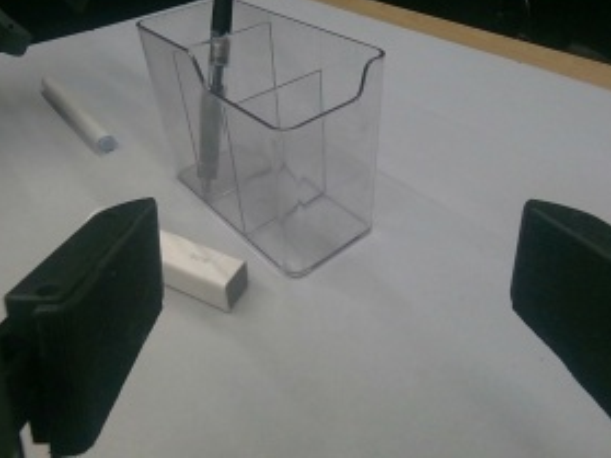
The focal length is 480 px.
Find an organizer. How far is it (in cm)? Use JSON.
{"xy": [281, 141], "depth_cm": 18.6}
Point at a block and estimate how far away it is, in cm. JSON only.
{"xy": [198, 270], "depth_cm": 21.9}
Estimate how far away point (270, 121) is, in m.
0.23
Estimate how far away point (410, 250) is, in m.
0.25
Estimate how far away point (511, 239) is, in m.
0.25
